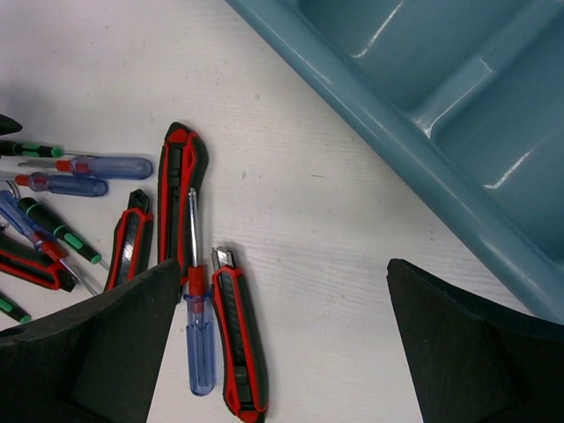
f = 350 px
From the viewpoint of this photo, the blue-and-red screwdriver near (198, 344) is 0.304m away.
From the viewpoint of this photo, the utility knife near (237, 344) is 0.293m away.
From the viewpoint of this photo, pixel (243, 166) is 0.290m away.
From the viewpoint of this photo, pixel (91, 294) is 0.349m away.
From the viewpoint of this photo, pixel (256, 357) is 0.291m away.
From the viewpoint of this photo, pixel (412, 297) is 0.119m away.
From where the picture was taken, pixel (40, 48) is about 0.339m away.
